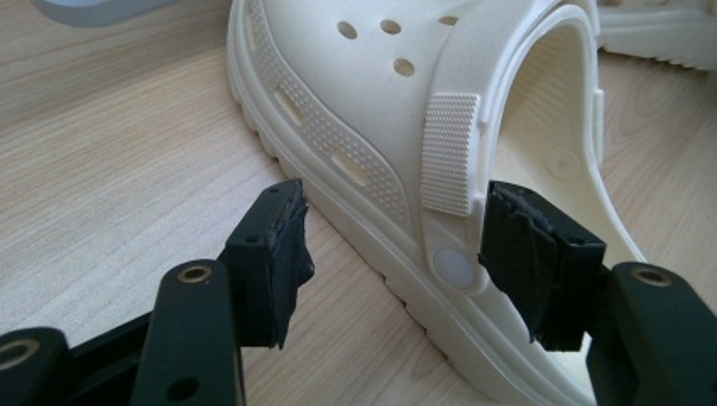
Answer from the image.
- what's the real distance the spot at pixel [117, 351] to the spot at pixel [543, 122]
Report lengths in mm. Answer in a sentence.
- Measured in 3D, the distance from the spot at pixel [117, 351] to the spot at pixel [543, 122] is 169 mm.
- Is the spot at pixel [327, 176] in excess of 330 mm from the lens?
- No.
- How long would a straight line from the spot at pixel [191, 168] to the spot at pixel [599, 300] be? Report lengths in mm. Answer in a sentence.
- Going straight from the spot at pixel [191, 168] to the spot at pixel [599, 300] covers 158 mm.
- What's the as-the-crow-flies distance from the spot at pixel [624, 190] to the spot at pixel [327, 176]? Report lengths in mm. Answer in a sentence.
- The 3D distance between the spot at pixel [624, 190] and the spot at pixel [327, 176] comes to 216 mm.
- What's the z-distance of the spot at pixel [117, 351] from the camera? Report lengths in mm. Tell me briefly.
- The spot at pixel [117, 351] sits 64 mm from the camera.
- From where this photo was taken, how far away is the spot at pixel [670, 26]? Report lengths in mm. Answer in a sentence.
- The picture puts the spot at pixel [670, 26] at a depth of 290 mm.
